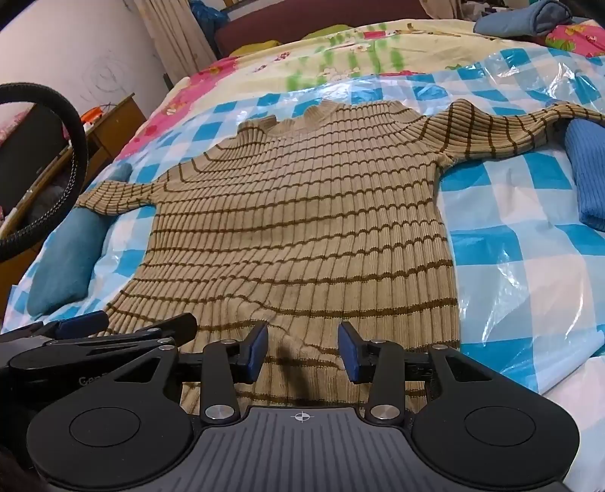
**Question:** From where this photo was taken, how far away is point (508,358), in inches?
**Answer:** 5.4 in

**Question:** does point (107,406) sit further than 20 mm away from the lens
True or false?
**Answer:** True

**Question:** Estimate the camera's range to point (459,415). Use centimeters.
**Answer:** 5.0 cm

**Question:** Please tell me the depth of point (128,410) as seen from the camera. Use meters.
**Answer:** 0.050 m

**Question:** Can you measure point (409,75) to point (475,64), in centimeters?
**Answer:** 14.6 cm

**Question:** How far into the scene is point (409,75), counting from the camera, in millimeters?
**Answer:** 451 mm

